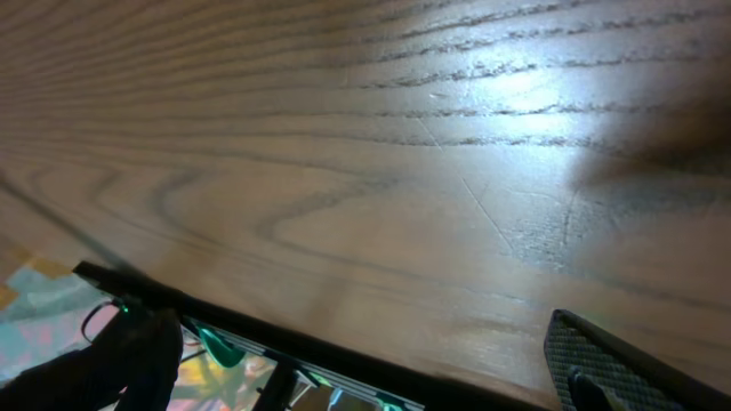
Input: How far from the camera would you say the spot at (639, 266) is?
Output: About 11 centimeters
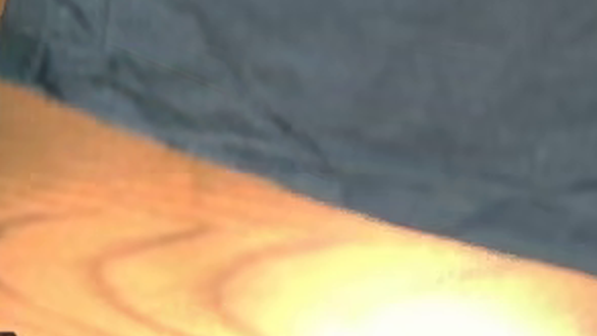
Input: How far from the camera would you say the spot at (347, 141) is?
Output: About 40 centimeters
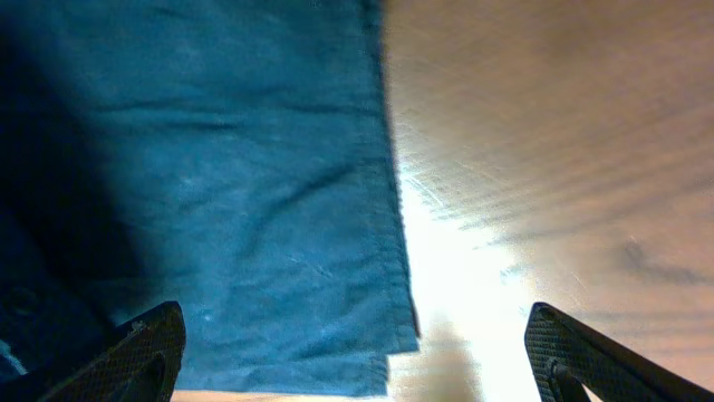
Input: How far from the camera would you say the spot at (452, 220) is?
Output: About 19 centimeters
